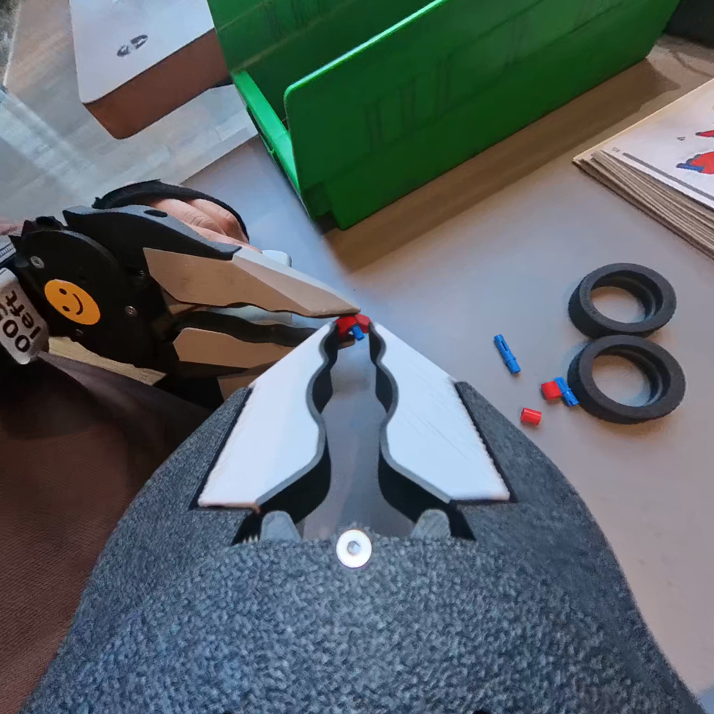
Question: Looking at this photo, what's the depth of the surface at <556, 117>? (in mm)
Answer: 228 mm

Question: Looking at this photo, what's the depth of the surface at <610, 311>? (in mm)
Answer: 167 mm

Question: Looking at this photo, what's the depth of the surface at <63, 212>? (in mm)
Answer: 128 mm

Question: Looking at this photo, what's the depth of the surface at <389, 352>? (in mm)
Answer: 113 mm

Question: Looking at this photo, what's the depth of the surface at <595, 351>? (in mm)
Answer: 149 mm

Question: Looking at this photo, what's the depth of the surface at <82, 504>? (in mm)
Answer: 169 mm

